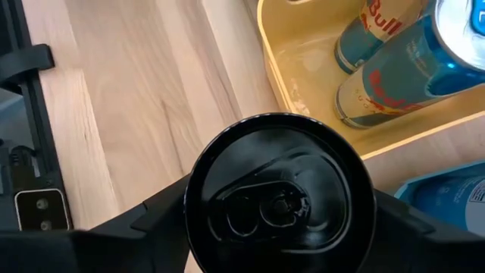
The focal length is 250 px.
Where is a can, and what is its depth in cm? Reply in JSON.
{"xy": [427, 65], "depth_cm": 12.3}
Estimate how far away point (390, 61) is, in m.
0.147
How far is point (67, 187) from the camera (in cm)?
23.4
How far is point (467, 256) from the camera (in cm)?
4.7
